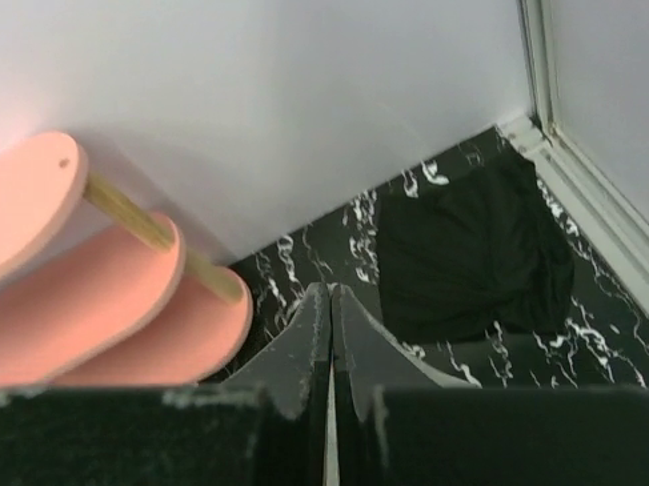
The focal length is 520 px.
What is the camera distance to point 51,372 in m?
0.634

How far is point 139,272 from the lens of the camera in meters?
0.653

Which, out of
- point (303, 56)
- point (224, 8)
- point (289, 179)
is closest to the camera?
point (224, 8)

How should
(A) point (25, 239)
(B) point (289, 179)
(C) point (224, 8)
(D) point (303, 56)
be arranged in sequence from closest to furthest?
(A) point (25, 239) < (C) point (224, 8) < (D) point (303, 56) < (B) point (289, 179)

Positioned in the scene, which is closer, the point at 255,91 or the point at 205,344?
the point at 255,91

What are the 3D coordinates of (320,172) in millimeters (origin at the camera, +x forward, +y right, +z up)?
(763, -6, 104)

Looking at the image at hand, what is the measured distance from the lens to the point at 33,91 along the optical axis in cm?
55.1

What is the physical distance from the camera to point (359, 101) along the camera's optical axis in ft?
2.248

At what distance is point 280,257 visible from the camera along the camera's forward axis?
0.827 metres

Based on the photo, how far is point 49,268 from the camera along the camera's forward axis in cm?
73.0

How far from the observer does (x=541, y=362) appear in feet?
1.935

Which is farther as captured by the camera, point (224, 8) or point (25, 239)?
point (224, 8)

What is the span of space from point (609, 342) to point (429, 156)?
37.1 cm

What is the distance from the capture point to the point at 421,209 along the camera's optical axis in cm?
71.7

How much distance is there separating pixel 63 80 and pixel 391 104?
398 millimetres

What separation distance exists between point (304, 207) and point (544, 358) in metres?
0.404

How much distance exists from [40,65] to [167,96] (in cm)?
13.0

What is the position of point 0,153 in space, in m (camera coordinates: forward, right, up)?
(0.595, -0.368, 0.102)

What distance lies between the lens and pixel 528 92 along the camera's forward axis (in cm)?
75.6

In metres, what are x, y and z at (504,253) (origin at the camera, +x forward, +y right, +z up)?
(0.615, 0.214, -0.012)

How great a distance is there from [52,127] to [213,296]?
0.332 meters

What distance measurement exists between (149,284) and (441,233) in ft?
1.215

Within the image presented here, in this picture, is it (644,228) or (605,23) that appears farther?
(644,228)
